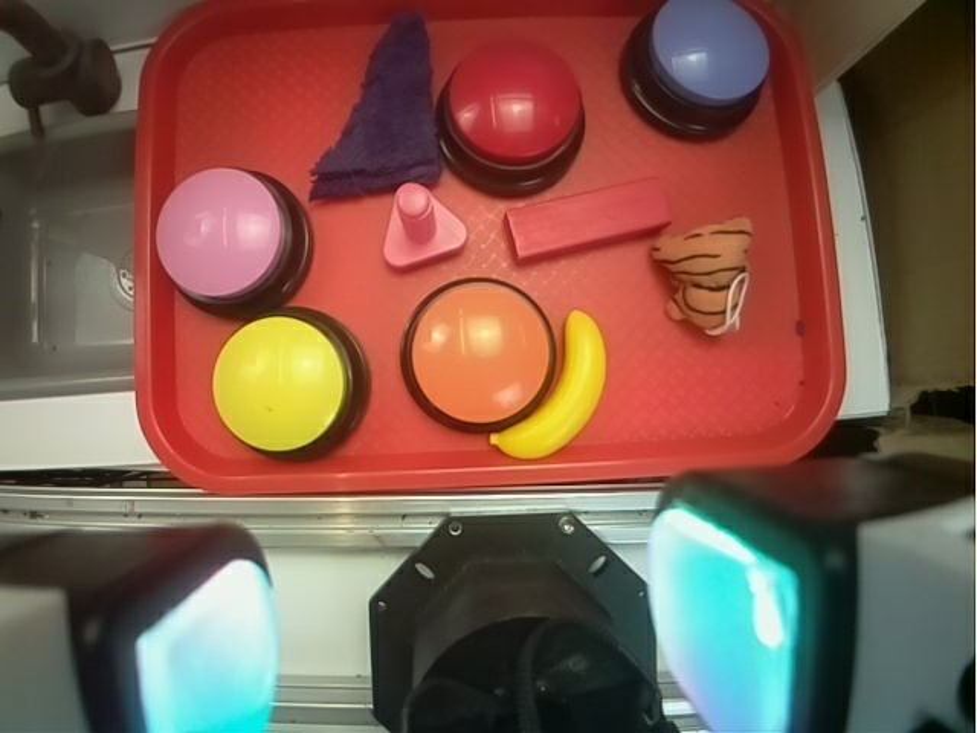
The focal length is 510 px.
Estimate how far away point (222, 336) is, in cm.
29.6
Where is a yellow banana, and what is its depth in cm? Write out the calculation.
Position in the image: (561, 394)
Endpoints: (519, 459), (601, 334)
Apparent span = √((601 − 519)² + (459 − 334)²) = 149 px
True span ≈ 8.3 cm
Depth = focal length × true span / apparent span = 510 × 8.3 / 149 = 28.4 cm
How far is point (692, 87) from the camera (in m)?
0.271
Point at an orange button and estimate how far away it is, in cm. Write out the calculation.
Position in the image: (480, 353)
Endpoints: (403, 355), (554, 355)
Apparent span = 554 − 403 = 151 px
True span ≈ 8.0 cm
Depth = focal length × true span / apparent span = 510 × 8.0 / 151 = 27.0 cm
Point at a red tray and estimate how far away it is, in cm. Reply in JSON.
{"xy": [168, 92], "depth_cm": 29.7}
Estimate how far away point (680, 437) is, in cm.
29.5
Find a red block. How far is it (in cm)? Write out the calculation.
Position in the image: (590, 220)
Endpoints: (509, 237), (666, 203)
Apparent span = √((666 − 509)² + (237 − 203)²) = 161 px
True span ≈ 9.3 cm
Depth = focal length × true span / apparent span = 510 × 9.3 / 161 = 29.5 cm
